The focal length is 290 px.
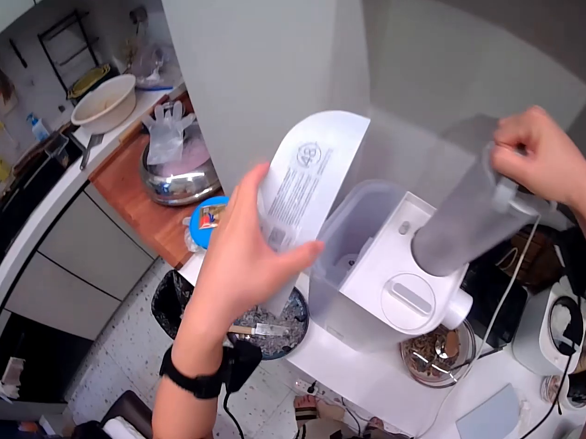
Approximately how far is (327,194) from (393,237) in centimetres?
21.3

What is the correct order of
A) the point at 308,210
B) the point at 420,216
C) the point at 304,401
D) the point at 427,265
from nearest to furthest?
the point at 308,210 < the point at 427,265 < the point at 420,216 < the point at 304,401

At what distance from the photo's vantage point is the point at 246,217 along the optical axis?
0.243 m

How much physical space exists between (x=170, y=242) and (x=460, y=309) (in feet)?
2.400

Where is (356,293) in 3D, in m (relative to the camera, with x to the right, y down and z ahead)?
(0.086, 0.101, 0.376)

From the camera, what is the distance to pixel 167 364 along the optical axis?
0.240m

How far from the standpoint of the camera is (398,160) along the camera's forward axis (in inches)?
18.38

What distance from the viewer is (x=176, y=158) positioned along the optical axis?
2.567 feet

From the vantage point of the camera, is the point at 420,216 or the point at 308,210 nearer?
the point at 308,210

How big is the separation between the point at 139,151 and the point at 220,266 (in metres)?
1.014

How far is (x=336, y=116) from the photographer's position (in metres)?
0.266

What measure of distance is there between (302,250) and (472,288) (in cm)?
66.1

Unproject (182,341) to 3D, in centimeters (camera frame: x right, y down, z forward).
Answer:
(-10.3, 11.0, 23.2)

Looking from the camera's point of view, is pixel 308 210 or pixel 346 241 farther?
pixel 346 241

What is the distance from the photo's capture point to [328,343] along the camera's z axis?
2.053 feet

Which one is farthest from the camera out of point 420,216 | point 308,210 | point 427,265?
point 420,216

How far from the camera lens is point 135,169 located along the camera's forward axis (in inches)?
37.53

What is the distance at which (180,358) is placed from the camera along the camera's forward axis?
0.231 m

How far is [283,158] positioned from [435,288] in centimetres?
29.7

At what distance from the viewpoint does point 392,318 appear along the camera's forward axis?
359mm

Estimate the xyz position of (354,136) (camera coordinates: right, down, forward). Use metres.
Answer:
(0.057, -0.079, 0.259)

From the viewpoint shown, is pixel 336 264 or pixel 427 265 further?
pixel 336 264

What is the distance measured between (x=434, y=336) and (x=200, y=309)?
60.3cm
